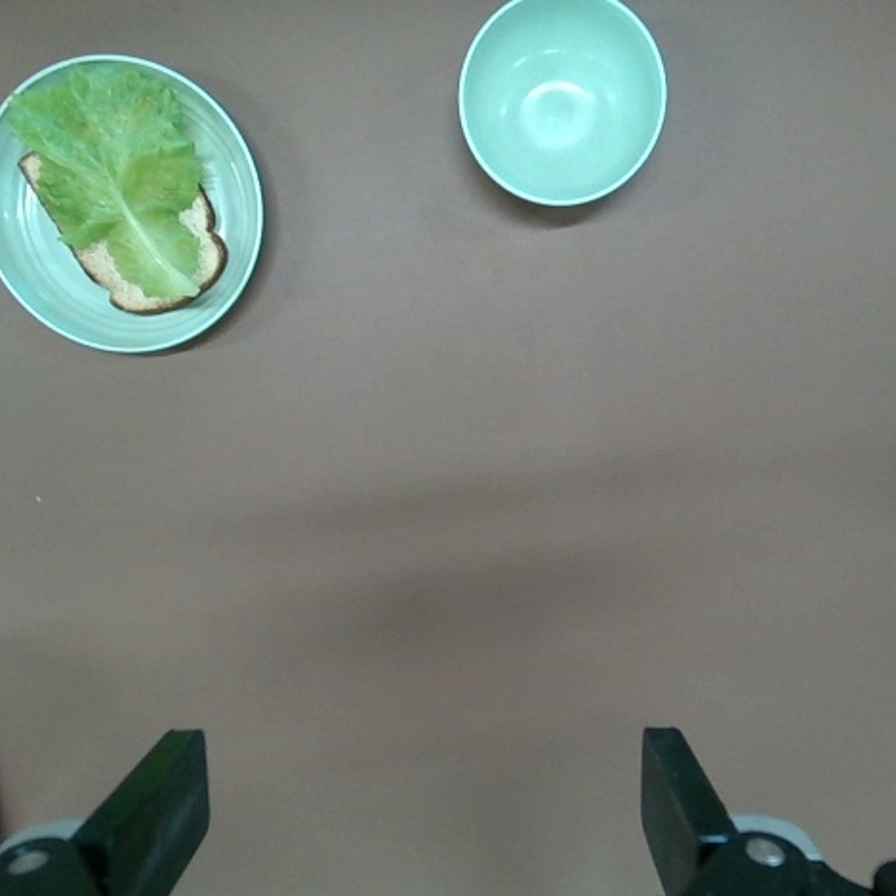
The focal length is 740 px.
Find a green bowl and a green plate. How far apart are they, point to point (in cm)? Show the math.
Green bowl: pixel (563, 100), depth ≈ 51.5 cm
Green plate: pixel (10, 246), depth ≈ 52.3 cm
Difference in the image plane ≈ 40.6 cm
Depth difference = 52.3 - 51.5 = 0.8 cm
Total distance = √(difference in the image plane² + depth difference²) = √(40.6² + 0.8²) = 40.6 cm
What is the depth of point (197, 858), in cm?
63.1
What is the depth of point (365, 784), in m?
0.619
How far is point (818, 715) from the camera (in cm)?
61.2
